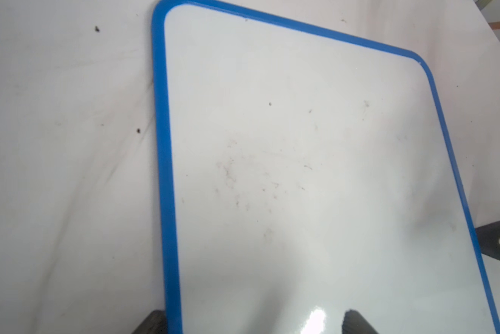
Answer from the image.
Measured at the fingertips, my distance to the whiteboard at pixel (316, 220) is 5.8 cm.
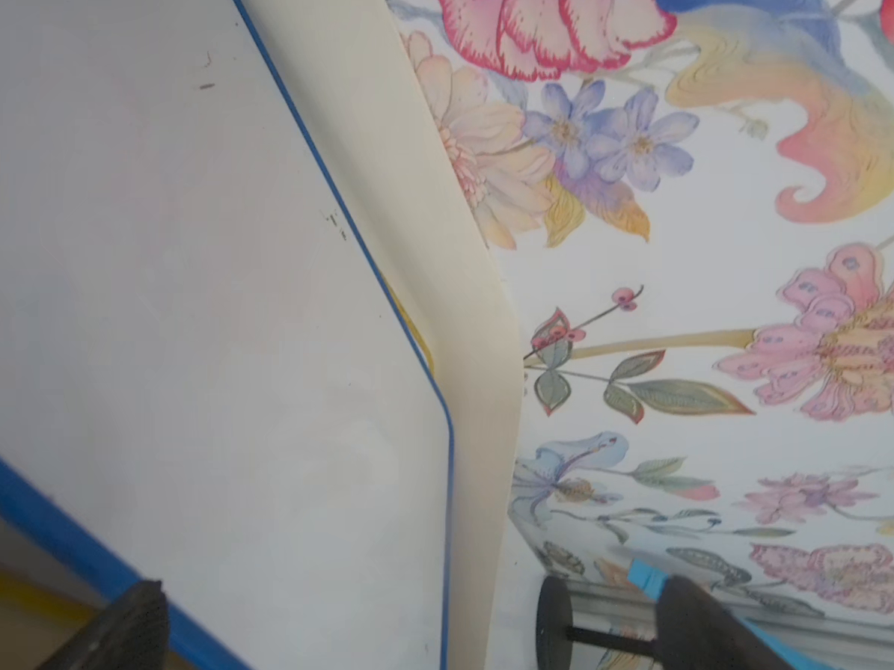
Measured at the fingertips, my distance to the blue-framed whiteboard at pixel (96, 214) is 15.0 cm.
